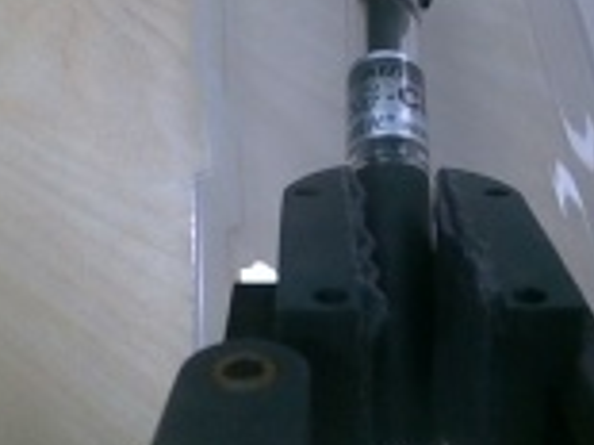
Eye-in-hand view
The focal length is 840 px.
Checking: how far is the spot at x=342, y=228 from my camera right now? 9.0 cm
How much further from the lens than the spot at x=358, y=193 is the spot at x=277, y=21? 8.6 cm
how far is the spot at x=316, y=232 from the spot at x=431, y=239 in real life 1.7 cm
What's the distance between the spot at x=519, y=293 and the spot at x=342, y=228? 2.1 cm
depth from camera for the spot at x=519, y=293 7.7 cm
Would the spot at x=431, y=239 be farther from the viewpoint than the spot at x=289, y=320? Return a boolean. true
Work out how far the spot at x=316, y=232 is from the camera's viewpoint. 8.9 cm
